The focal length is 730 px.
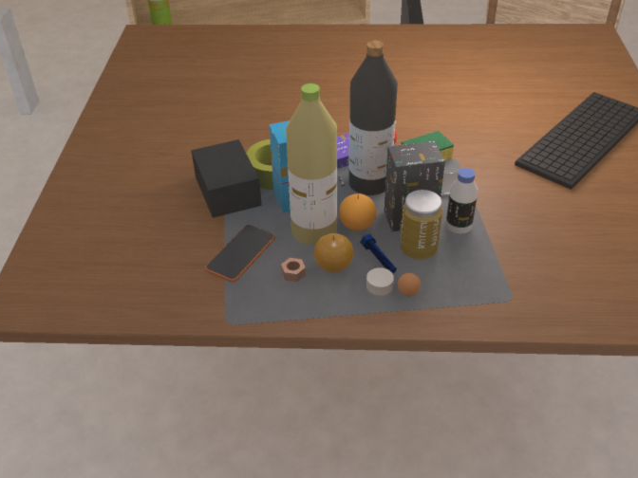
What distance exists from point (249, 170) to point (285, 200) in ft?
0.309

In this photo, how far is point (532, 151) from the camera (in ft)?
5.105

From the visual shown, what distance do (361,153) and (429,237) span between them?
0.232m

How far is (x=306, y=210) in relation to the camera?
131.9cm

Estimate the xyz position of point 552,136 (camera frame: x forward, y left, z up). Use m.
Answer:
(1.596, -0.507, 0.224)

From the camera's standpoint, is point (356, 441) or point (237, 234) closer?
point (237, 234)

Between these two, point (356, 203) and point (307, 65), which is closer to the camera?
point (356, 203)

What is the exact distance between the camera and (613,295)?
1269mm

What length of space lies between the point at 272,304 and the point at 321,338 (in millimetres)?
113

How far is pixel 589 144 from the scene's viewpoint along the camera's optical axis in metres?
1.570

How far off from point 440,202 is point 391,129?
199 millimetres

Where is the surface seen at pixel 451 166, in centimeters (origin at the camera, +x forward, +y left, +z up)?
(154.9, -28.0, 15.4)

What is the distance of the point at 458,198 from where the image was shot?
1339 millimetres

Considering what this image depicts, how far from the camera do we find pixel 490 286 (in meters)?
1.288

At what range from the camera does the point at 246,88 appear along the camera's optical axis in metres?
1.799

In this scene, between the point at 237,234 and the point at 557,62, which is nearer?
the point at 237,234

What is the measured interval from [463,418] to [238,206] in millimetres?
917

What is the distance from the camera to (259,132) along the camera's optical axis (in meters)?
1.657

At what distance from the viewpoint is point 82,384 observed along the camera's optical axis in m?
2.042

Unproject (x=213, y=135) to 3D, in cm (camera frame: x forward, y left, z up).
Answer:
(165.2, 24.0, 23.6)

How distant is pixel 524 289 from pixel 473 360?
0.846 metres
